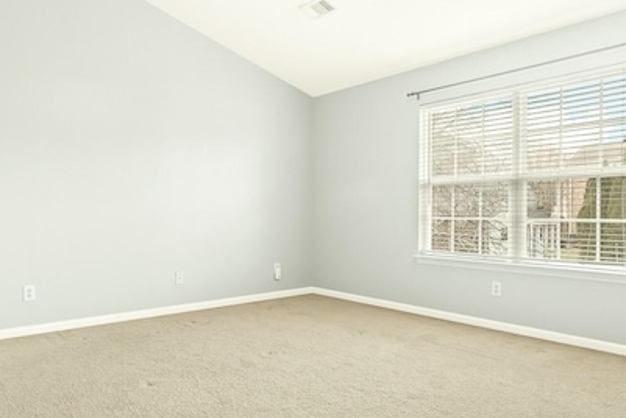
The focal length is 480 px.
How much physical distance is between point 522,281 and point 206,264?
2938mm

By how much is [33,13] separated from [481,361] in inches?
170

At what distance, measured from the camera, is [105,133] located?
13.9 ft

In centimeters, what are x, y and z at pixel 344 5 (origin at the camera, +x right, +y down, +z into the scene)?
(26, -169, 403)

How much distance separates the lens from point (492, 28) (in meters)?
3.91

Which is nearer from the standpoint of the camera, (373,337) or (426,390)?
(426,390)

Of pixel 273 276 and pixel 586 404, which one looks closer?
pixel 586 404

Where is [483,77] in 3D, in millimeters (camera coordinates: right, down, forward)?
(1467, -1138, 4222)

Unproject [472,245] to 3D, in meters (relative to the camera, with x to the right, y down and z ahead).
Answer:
(1.43, 0.33, 4.39)

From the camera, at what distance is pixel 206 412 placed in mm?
2384

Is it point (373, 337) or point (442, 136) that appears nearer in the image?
point (373, 337)

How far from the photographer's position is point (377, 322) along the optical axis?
4374 mm

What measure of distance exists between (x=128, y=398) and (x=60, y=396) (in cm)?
37

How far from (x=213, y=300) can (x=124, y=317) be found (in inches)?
36.5

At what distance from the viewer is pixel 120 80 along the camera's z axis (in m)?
4.34

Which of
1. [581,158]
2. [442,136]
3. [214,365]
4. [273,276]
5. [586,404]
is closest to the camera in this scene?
[586,404]

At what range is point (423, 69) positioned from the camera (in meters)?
4.69

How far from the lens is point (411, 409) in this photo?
2.45m

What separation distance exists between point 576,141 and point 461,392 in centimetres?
218

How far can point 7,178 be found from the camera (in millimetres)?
3751

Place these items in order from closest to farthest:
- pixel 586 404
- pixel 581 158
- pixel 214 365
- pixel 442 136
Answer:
pixel 586 404 < pixel 214 365 < pixel 581 158 < pixel 442 136

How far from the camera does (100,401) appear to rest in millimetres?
2506

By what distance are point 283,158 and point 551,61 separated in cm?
289
